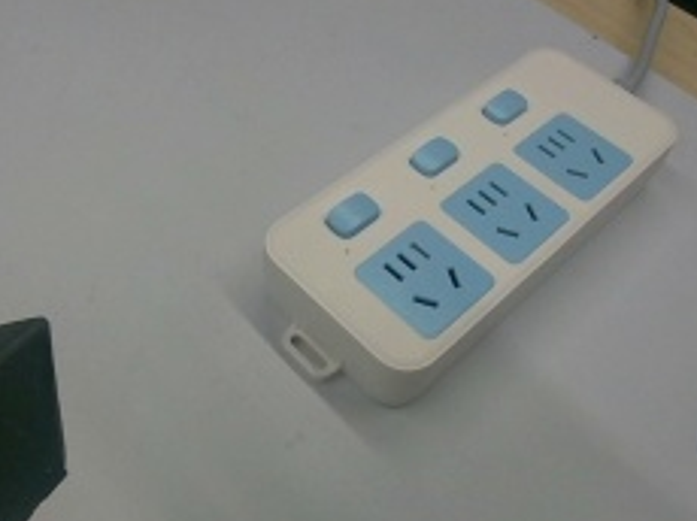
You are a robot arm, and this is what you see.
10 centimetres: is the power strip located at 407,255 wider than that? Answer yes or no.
No.

